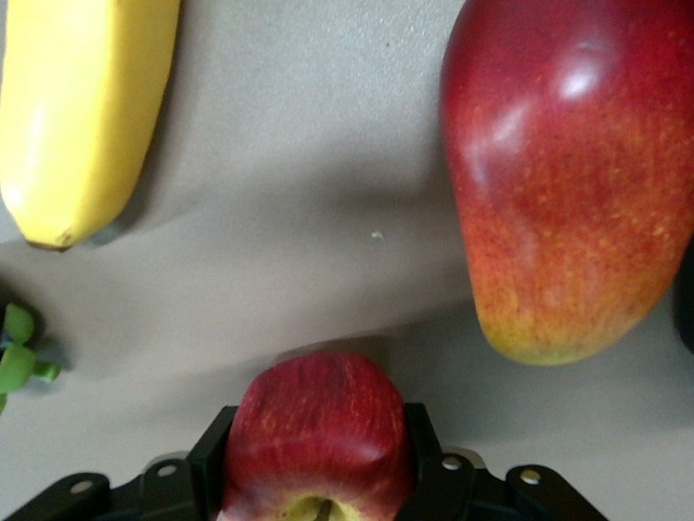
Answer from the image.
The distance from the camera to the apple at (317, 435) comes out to 12.0 cm.
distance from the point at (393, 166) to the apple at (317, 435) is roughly 9.1 cm
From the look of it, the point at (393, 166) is 14.8 cm from the camera.
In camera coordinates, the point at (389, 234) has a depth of 15.6 cm.
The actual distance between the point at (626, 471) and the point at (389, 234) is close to 15.0 cm.
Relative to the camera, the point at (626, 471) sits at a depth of 18.3 cm.
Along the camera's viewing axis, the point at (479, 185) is 10.9 cm out.
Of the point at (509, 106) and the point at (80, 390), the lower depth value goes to the point at (509, 106).
